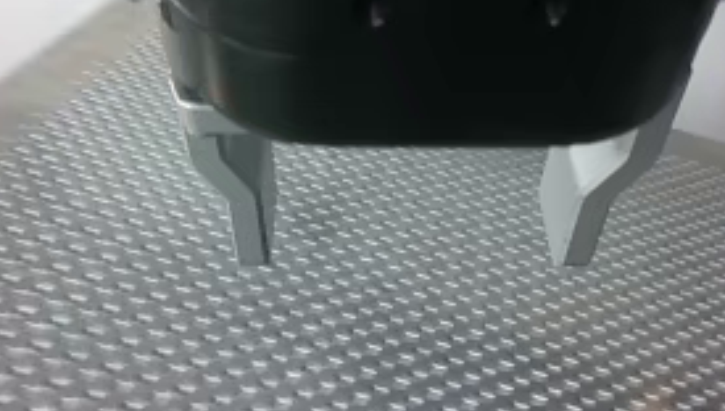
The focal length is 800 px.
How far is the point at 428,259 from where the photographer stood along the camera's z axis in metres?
0.558

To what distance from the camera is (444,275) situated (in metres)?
0.547

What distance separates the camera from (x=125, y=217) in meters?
0.525

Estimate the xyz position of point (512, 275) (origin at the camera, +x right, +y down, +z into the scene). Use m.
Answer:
(0.105, 0.049, 0.563)

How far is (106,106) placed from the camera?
2.068 feet

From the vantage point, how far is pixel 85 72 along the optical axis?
668mm

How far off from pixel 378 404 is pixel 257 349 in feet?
0.249

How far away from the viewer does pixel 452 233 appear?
1.936 feet

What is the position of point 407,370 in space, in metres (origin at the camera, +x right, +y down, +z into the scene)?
(0.026, 0.096, 0.466)

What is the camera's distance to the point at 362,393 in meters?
0.445

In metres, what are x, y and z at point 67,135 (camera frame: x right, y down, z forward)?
(-0.217, -0.051, 0.588)

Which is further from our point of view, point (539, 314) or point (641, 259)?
point (641, 259)

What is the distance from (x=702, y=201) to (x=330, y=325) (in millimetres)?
397

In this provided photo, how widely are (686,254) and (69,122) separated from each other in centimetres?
48.6

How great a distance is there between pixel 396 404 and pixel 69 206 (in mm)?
249

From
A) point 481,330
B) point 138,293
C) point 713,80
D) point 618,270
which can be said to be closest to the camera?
point 138,293

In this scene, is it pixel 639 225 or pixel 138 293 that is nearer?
pixel 138 293

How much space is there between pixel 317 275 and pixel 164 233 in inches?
4.07

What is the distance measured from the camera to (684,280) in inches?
23.72

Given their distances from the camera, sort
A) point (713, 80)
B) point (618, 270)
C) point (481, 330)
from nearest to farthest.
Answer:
point (481, 330)
point (618, 270)
point (713, 80)

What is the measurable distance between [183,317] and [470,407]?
0.173 meters

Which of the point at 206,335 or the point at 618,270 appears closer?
the point at 206,335

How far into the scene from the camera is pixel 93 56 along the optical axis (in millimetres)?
693
